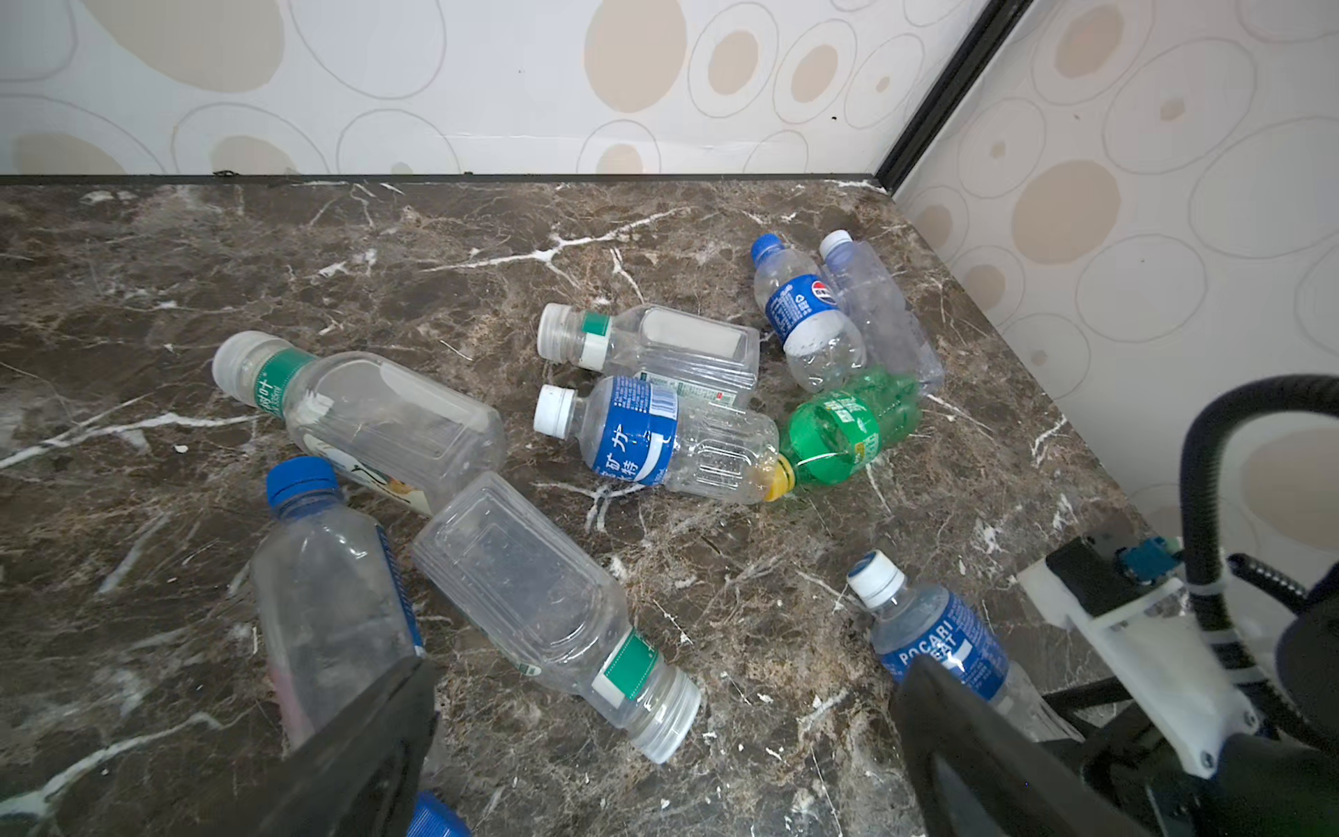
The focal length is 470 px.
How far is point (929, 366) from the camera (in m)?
0.409
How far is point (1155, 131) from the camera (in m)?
0.460
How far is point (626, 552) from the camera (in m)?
0.311
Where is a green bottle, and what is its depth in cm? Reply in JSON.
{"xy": [858, 420], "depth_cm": 34.1}
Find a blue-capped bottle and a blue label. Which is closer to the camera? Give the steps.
Blue-capped bottle: pixel (820, 338), depth ≈ 38.8 cm
Blue label: pixel (639, 423), depth ≈ 28.9 cm
Compare the depths: 28.9 < 38.8
Closer: blue label
